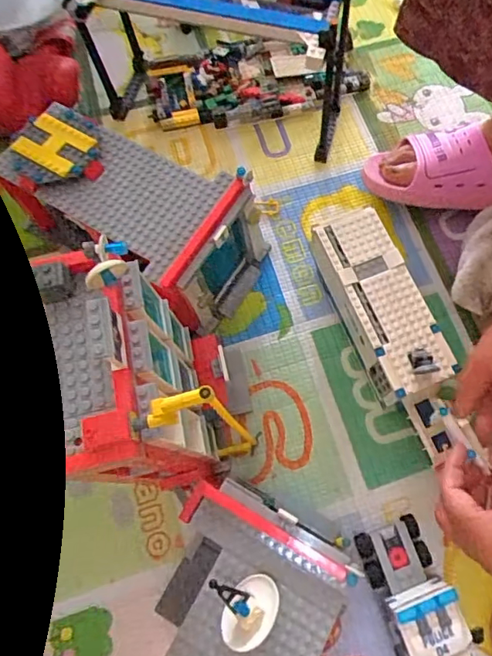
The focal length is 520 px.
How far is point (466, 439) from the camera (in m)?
0.435
